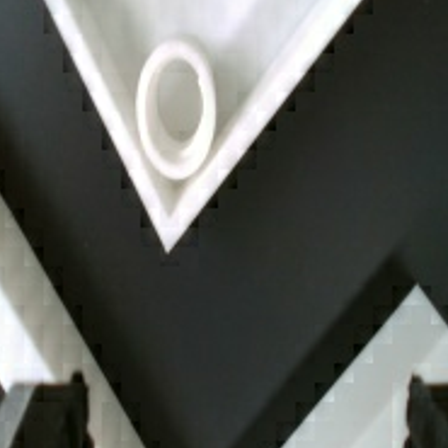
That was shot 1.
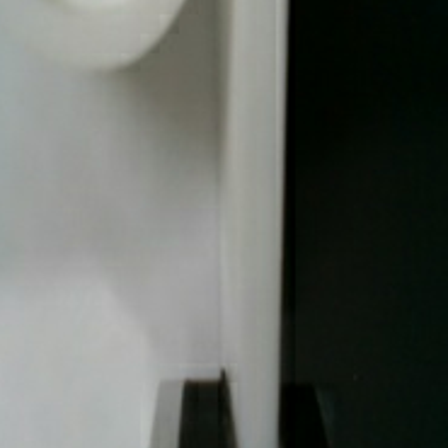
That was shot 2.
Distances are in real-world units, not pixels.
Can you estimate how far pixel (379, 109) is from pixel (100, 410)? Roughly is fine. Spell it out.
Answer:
seventy-two millimetres
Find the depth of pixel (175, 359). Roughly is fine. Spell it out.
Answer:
seventy-eight millimetres
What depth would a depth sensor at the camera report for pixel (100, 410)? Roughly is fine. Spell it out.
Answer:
seventy-eight millimetres
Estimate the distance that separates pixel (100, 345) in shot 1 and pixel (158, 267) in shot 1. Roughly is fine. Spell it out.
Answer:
forty millimetres
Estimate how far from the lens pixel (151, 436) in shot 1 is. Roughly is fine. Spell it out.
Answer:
two hundred fourteen millimetres
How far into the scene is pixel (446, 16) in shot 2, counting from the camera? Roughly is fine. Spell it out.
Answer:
eighty-seven millimetres
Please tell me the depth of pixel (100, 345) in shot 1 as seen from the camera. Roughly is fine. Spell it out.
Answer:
two hundred three millimetres
